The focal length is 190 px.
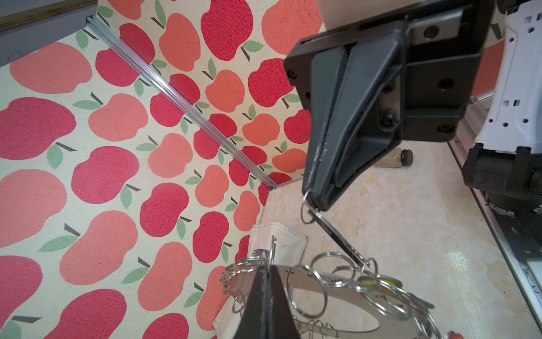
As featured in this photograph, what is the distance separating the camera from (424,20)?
0.09m

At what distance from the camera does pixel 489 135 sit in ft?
0.99

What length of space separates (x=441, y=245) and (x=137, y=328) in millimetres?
790

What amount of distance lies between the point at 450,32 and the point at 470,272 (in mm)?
454

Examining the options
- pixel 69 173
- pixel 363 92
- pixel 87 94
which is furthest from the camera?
pixel 87 94

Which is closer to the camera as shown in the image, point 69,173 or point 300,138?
point 69,173

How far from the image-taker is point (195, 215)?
0.75 metres

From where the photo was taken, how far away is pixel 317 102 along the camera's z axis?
0.10 metres

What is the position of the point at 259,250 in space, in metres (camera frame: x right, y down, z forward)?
(-0.028, 0.279, 0.671)

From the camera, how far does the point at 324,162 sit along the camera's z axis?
0.09 meters

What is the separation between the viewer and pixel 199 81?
2.446 feet

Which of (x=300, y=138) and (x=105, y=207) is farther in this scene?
(x=300, y=138)

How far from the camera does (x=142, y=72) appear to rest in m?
0.76

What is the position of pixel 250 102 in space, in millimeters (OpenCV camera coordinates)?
(-63, -232, 744)

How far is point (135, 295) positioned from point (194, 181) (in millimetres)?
384

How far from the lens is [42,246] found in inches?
18.42

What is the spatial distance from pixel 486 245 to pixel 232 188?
79.7 centimetres

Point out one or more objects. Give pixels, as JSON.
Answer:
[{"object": "silver key", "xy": [337, 237]}, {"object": "brown bottle", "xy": [393, 158]}, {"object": "yellow tag", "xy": [369, 283]}]
